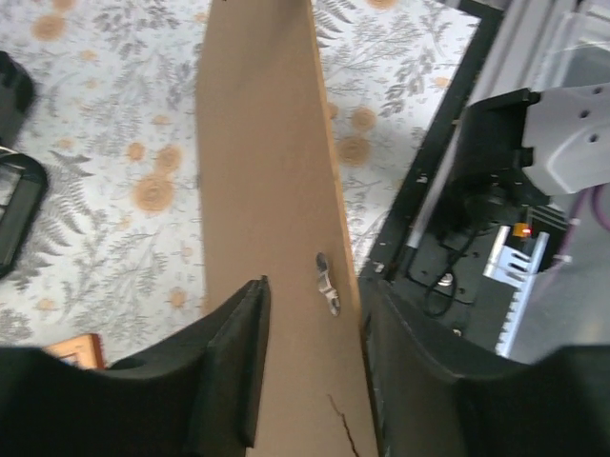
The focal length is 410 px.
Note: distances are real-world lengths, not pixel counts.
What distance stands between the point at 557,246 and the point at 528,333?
9.7 cm

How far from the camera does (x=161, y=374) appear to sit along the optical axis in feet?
0.20

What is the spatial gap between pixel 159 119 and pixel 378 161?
9.91 inches

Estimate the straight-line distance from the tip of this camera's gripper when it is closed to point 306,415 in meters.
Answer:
0.05

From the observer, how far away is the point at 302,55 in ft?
0.60

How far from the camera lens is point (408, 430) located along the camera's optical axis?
87 millimetres

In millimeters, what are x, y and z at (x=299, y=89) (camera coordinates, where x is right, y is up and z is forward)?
(-2, 62, 185)

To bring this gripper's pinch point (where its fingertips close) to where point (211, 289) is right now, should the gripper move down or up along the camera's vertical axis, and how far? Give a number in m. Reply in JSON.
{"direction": "down", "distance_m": 0.036}

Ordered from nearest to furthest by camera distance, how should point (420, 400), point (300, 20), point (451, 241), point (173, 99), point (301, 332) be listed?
point (420, 400) → point (301, 332) → point (300, 20) → point (451, 241) → point (173, 99)

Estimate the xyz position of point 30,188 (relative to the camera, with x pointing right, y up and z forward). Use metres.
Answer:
(-0.284, 0.041, 0.435)

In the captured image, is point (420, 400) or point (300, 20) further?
point (300, 20)

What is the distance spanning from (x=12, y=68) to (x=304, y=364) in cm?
47.4

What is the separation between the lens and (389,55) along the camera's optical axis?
48.1 centimetres

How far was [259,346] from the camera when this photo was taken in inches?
5.01

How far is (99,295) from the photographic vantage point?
421 mm

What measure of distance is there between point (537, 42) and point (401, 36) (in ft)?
0.53

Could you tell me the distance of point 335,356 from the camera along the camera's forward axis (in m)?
0.14

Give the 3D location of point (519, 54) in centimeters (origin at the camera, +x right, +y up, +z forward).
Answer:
(25.5, 20.7, 47.2)

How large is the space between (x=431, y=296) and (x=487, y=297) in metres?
0.06

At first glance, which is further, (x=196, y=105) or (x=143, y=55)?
(x=143, y=55)

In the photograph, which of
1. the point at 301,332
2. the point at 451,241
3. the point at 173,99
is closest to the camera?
the point at 301,332

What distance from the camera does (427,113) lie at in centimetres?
45.9

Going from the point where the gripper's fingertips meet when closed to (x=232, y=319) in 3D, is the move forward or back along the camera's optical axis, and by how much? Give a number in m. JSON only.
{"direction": "back", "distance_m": 0.048}

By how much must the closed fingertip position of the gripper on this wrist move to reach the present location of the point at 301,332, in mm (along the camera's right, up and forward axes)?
(-7, -22, 17)

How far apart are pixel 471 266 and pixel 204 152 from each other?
0.29 m

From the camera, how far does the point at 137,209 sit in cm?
44.4

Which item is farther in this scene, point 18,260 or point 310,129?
point 18,260
